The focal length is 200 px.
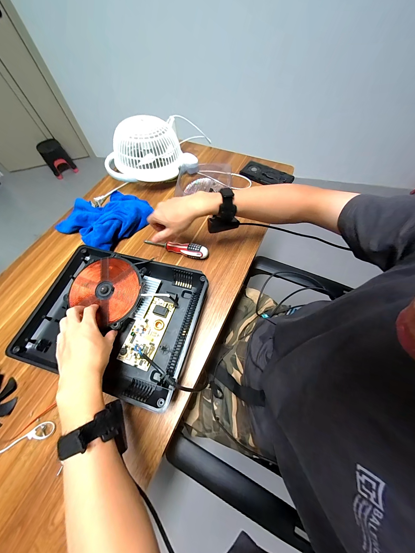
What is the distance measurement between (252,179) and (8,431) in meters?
0.850

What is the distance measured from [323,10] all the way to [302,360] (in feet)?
1.626

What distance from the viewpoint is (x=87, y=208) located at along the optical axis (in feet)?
1.978

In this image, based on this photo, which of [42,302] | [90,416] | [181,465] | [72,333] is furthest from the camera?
[42,302]

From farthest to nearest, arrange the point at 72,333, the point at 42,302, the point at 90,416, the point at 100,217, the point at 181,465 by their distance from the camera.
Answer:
1. the point at 100,217
2. the point at 42,302
3. the point at 181,465
4. the point at 72,333
5. the point at 90,416

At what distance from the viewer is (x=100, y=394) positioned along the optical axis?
272mm

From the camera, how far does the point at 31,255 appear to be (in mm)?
572

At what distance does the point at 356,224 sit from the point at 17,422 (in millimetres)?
701

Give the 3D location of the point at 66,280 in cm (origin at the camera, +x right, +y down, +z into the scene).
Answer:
(-33.7, 0.9, 47.6)

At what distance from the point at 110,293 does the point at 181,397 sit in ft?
0.843

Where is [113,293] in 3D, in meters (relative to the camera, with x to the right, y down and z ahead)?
(-0.201, 0.036, 0.423)

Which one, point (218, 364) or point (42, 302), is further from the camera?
point (218, 364)

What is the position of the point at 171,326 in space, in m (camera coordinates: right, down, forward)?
(-0.078, 0.108, 0.430)

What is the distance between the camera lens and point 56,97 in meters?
1.798

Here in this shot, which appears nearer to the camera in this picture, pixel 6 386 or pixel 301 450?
pixel 301 450

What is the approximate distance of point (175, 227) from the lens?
424 millimetres

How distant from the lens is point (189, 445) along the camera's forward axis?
413 millimetres

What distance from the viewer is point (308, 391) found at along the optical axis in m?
0.290

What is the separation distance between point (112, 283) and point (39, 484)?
0.357m

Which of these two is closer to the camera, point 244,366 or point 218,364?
point 244,366

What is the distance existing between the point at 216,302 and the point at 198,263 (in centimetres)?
11.5

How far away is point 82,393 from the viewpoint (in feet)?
0.863

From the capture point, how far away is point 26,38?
1546 mm
